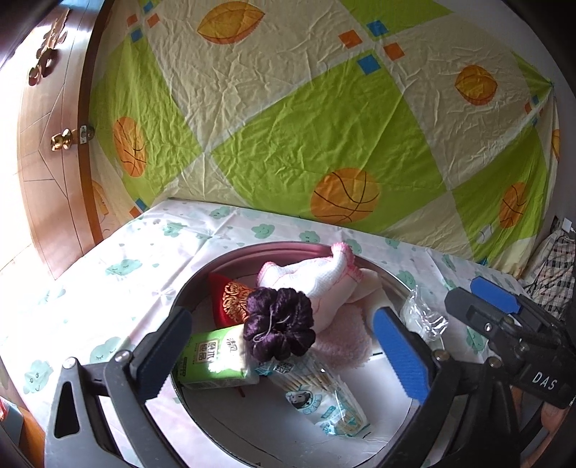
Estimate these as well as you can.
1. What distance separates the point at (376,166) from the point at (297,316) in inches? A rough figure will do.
15in
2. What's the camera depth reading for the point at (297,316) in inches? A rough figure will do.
6in
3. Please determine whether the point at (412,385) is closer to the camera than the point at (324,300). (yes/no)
yes
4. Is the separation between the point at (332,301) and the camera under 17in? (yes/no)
yes
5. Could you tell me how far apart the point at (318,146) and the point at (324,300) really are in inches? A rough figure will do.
13in
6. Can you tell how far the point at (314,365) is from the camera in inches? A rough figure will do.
6in
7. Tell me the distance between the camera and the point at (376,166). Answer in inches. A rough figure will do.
16in
